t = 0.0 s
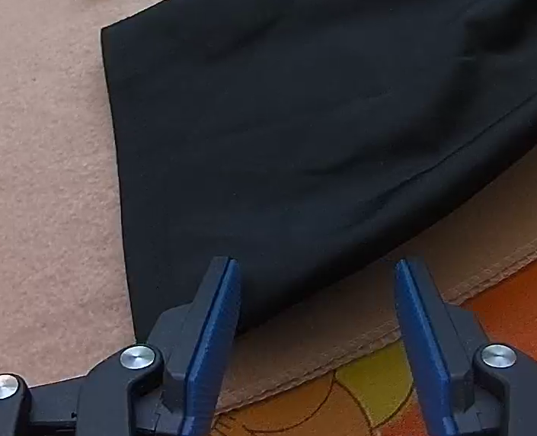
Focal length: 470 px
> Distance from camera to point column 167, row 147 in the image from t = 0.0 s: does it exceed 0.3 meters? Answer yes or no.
No
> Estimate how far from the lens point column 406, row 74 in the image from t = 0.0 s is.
0.169 meters
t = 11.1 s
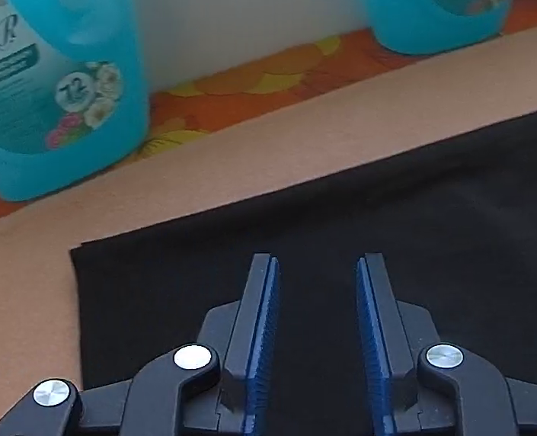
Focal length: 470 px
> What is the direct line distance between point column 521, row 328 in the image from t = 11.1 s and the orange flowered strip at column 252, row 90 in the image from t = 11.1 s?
0.260 meters
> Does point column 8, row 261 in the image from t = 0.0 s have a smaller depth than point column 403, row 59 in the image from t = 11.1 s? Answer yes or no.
Yes
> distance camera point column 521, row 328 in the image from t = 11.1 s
0.186 meters
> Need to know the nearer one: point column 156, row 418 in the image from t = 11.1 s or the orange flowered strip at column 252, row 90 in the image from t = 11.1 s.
Point column 156, row 418 in the image from t = 11.1 s
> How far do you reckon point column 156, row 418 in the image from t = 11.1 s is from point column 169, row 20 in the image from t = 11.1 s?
0.327 meters
